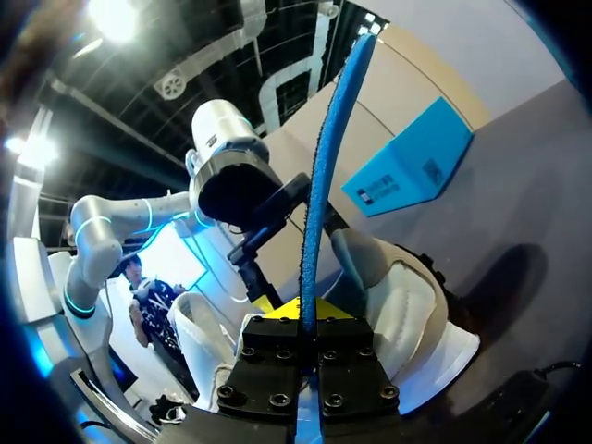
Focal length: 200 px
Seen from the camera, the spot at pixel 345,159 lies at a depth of 6 ft.
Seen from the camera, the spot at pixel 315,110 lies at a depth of 6 ft.
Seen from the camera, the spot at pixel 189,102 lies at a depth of 11 ft.
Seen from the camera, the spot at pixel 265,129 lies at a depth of 18 ft.
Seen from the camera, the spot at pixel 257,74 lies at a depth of 12 ft.
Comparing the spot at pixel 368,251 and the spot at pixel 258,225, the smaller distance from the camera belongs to the spot at pixel 368,251.
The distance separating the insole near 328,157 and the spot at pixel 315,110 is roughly 7 ft.
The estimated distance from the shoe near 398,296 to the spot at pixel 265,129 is 22 ft.
